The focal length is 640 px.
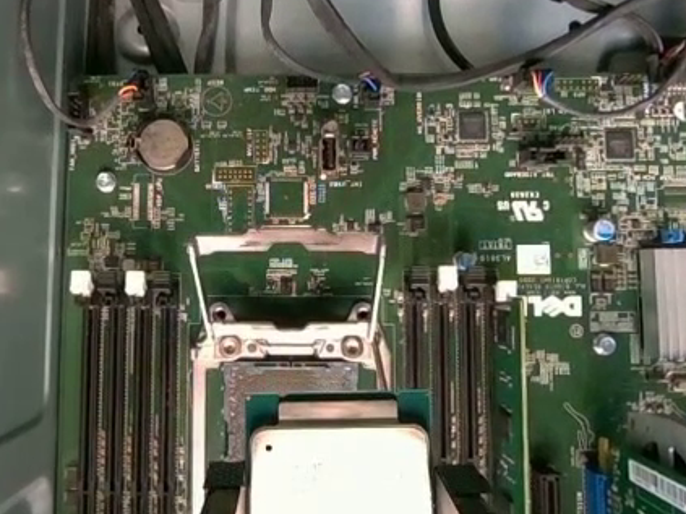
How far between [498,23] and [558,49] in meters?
0.04

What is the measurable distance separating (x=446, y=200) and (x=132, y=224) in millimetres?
125

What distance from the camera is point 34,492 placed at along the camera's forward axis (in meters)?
0.23

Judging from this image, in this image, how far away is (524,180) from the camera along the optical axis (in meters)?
0.26

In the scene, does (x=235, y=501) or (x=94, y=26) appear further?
(x=94, y=26)

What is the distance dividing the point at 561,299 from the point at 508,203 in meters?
0.04

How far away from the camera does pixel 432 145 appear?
25.6 centimetres

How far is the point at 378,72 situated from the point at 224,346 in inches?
4.57

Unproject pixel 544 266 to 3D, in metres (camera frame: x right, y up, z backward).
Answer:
(0.078, -0.003, -0.257)

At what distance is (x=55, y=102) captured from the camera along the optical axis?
0.22 m

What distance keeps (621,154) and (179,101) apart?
0.582 ft

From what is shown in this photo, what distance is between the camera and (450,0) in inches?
10.63

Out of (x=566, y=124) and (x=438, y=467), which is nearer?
(x=438, y=467)

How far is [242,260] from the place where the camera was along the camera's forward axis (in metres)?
0.25

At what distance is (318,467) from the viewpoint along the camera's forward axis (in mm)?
148

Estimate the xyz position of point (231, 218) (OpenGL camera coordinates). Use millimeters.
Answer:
(-44, 15, -251)

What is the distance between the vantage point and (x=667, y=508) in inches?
8.08

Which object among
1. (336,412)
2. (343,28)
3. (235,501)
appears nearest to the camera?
(235,501)

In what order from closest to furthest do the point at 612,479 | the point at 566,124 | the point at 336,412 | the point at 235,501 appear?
the point at 235,501 < the point at 336,412 < the point at 612,479 < the point at 566,124

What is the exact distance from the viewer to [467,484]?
139 mm

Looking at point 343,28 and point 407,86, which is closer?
point 343,28

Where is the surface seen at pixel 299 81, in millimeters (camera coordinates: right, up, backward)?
(-17, 69, -249)
